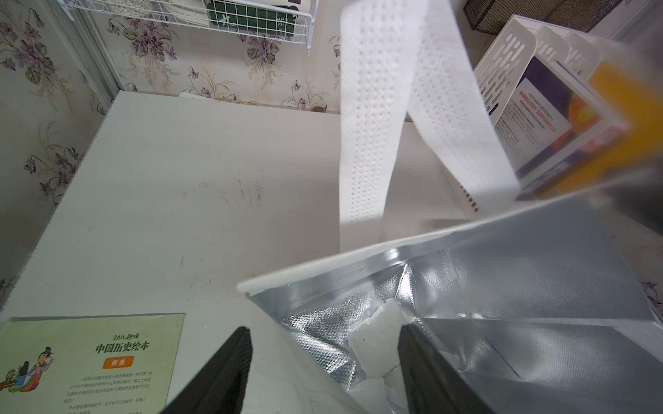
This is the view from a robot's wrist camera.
Question: If things can only be pushed rightward in the camera's view, which of the green booklet located at (x=89, y=361) or the ice pack located at (x=377, y=336) should be pushed to widen the gap between them?
Answer: the ice pack

Question: If the ice pack located at (x=377, y=336) were turned to face the green booklet located at (x=89, y=361), would it be facing to the left or right in the photo?
Answer: left

